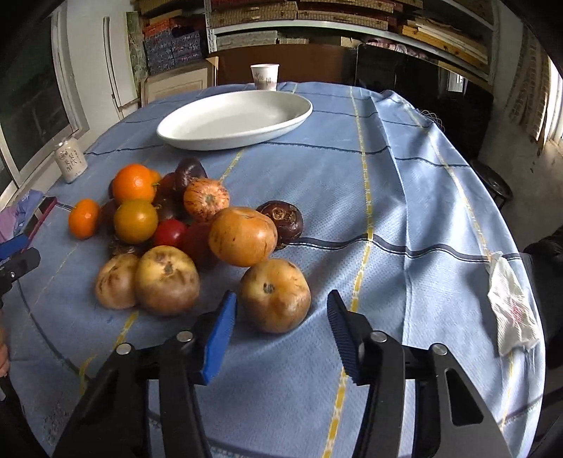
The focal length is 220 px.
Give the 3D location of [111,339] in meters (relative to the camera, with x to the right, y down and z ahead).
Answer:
(-0.126, 0.073, 0.108)

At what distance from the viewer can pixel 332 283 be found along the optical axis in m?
0.143

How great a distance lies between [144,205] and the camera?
0.455 feet

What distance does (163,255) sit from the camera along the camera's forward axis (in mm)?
121

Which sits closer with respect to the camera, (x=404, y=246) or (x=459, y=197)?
(x=404, y=246)

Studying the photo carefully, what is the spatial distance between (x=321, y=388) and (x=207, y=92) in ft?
2.471

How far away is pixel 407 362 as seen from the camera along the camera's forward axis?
63mm

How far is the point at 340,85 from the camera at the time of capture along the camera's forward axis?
0.511 metres

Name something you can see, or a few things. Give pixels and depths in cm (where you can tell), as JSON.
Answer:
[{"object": "crumpled tissue", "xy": [510, 306]}, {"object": "brownish apple-like fruit", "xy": [275, 295], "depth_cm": 11.5}]

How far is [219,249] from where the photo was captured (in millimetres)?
124

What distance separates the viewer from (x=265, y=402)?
97mm

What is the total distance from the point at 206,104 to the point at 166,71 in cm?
136.8

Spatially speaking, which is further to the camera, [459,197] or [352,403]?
[459,197]

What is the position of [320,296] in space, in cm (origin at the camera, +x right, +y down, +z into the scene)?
(2.5, 3.7, 13.8)

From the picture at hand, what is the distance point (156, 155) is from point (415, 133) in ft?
1.501

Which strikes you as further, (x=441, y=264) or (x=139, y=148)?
(x=139, y=148)

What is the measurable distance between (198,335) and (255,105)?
43.3 cm

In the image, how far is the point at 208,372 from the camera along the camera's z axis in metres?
0.063
